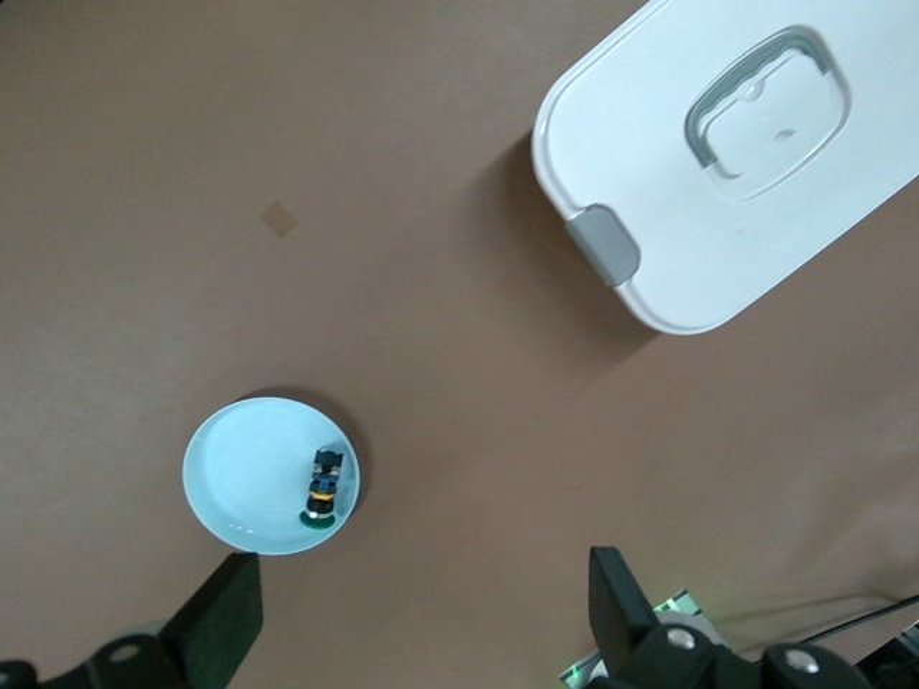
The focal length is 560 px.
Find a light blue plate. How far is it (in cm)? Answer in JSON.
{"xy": [247, 472], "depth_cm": 61.1}
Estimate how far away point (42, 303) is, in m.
0.554
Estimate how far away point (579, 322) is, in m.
0.606
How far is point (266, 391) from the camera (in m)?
0.594
